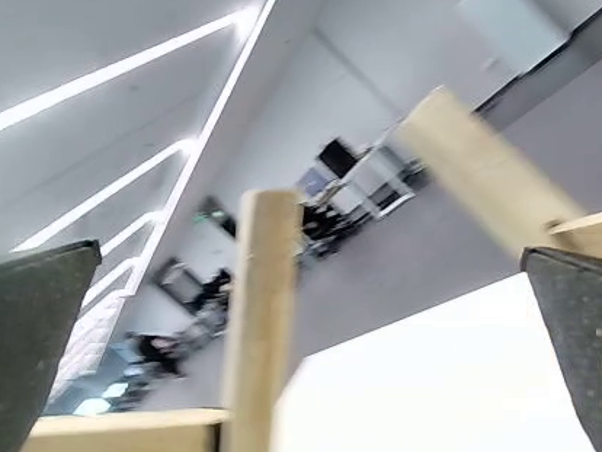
(1) Depth estimate for pixel (511, 212), please.
Solution: Approximately 22.9 centimeters.
(2) Depth estimate for pixel (455, 176), please.
Solution: Estimated at 24.0 centimeters.
(3) Distance from camera to pixel (457, 137) minus distance to pixel (7, 330): what is it?
Solution: 17.0 centimeters.
(4) By how much does the camera's distance to pixel (387, 340) exceed its distance to pixel (41, 285)?
Solution: It's 56.1 centimeters farther away.
(5) Pixel (92, 253): more than 7.3 centimeters from the lens or not? True or false?
Solution: true
